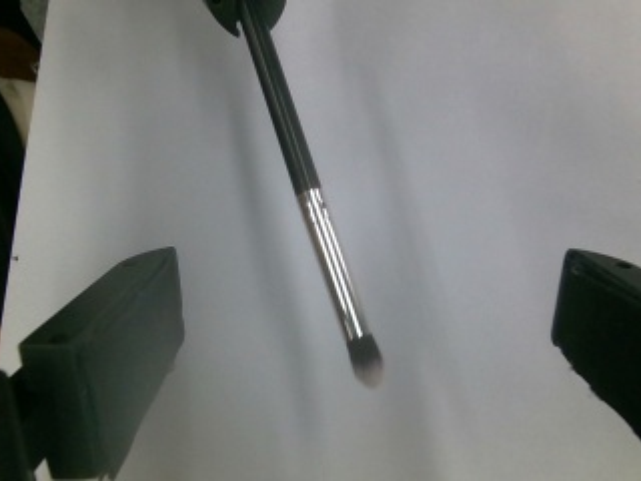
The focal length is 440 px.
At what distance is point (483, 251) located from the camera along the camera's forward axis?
18.2 cm

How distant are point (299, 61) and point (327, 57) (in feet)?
0.044

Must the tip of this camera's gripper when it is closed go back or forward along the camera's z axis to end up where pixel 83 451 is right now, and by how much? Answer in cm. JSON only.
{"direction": "back", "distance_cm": 4.9}

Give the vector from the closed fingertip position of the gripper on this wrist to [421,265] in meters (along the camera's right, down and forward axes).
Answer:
(0.031, 0.004, 0.068)

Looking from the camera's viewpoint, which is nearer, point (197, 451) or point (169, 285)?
point (169, 285)

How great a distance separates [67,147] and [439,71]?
173 millimetres

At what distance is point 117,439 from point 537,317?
16.1cm

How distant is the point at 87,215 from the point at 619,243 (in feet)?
0.746

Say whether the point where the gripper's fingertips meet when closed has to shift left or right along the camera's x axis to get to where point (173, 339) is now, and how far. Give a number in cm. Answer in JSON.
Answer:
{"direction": "left", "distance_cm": 4.1}

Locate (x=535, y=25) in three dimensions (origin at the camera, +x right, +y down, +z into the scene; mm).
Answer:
(106, -106, 210)

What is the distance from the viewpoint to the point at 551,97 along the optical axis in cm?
20.0

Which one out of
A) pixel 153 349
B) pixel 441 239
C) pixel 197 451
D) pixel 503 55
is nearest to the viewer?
pixel 153 349

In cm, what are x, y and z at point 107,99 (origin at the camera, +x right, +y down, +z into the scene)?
(-9.7, -6.4, 19.9)

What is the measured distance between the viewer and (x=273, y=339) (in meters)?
0.173

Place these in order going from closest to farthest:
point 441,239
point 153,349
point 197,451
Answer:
point 153,349
point 197,451
point 441,239

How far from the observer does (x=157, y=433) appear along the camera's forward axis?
0.164 metres

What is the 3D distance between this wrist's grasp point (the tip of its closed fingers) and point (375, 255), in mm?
71

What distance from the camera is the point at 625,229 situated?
18.4 centimetres

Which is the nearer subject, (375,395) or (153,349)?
(153,349)

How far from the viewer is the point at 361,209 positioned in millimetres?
187

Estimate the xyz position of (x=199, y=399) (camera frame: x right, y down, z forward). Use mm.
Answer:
(-46, 61, 168)

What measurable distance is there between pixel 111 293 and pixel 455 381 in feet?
0.452

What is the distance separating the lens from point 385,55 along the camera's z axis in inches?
8.08

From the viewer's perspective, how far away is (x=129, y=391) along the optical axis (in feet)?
0.240

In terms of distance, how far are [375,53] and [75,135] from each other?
14.2cm

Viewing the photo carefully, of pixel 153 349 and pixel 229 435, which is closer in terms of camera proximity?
pixel 153 349

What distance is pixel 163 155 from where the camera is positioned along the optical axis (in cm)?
19.2
